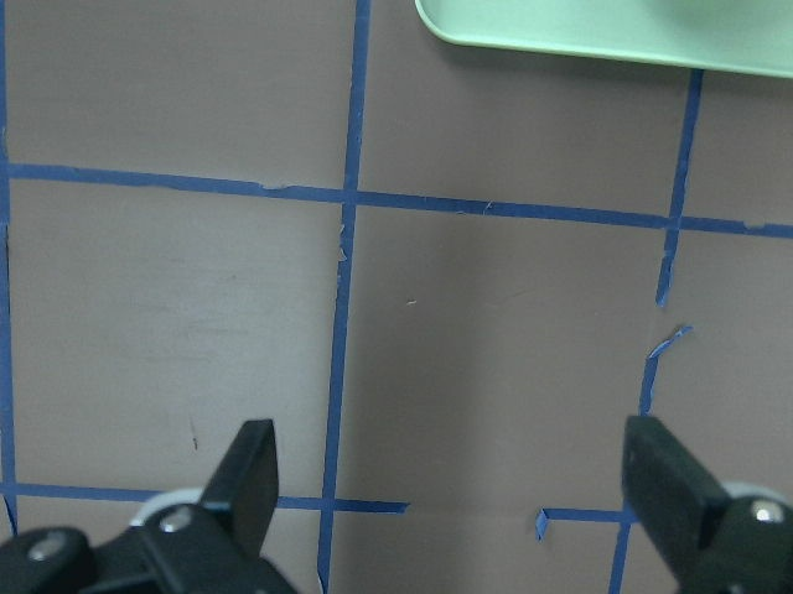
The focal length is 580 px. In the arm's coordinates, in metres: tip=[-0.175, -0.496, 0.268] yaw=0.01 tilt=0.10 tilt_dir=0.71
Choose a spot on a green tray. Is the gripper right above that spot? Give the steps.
Green tray: pixel (739, 36)
Where the gripper would land: (401, 296)
Gap right in the image ≈ 0.240 m
Gap up in the image ≈ 0.182 m
Image right, in the arm's axes = (cos(yaw), sin(yaw)) = (cos(0.01), sin(0.01)) = (1.000, 0.010)
Image up, in the arm's axes = (-sin(yaw), cos(yaw)) = (-0.010, 1.000)
Move = gap right × image right + gap up × image up = 0.240 × (1.000, 0.010) + 0.182 × (-0.010, 1.000) = (0.238, 0.184) m
Target = tip + move = (-0.175, -0.496) + (0.238, 0.184) = (0.063, -0.312) m
Distance to move = √(0.238² + 0.184²) = 0.301 m
Lined up (within 0.02 m)? 0.301 ≥ 0.02, so no
